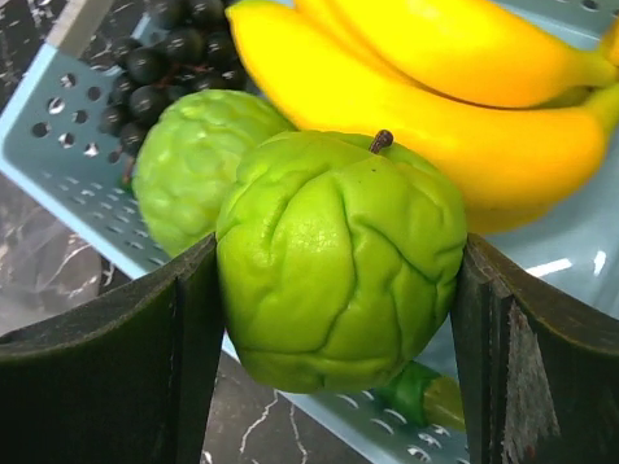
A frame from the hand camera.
Which way does the bananas seen at x=436, y=39 travel if it's shoved outward, away from the photo's middle, right or left?
A) right B) left
Answer: A
In a depth map where nearer surfaces are rendered brighter, which of the bananas seen at x=436, y=39 or the round green fruit seen at x=347, y=233 would appear darker?
A) the bananas B) the round green fruit
Answer: A
